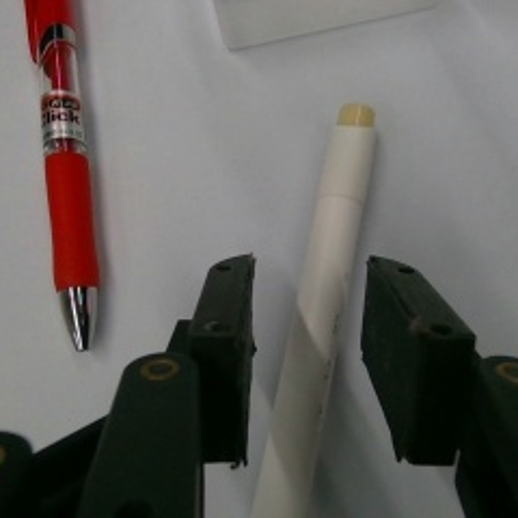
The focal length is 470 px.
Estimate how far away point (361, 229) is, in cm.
13.1
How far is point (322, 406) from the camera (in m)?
0.12
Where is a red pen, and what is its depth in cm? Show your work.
Location: (65, 171)
Opposite edges: (47, 176), (89, 172)
Apparent span = sqrt((89 - 47)^2 + (176 - 172)^2) = 42 px
Actual span: about 1.1 cm
Distance from the camera = focal length * actual span / apparent span = 470 * 1.1 / 42 = 12.3 cm
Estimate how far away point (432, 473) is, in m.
0.12
